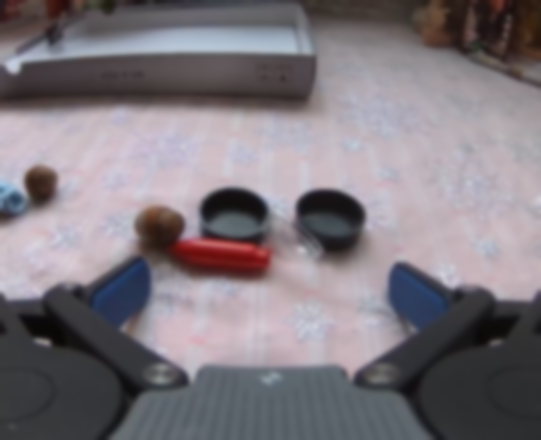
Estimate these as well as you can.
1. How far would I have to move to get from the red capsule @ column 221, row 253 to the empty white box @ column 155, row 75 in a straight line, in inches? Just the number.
7.2
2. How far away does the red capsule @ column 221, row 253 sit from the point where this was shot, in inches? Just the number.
6.3
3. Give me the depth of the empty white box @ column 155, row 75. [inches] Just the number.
10.6
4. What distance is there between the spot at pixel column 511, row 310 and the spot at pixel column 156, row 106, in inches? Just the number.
10.4
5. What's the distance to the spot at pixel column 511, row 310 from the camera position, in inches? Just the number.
3.2
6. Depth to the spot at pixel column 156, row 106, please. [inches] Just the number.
10.6
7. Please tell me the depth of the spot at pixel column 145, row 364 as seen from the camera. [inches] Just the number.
2.5
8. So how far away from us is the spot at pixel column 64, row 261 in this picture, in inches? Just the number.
6.2
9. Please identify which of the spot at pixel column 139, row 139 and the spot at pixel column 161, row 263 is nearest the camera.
spot at pixel column 161, row 263
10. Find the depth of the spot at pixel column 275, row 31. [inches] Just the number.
16.7
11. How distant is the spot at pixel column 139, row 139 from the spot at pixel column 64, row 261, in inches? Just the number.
4.2
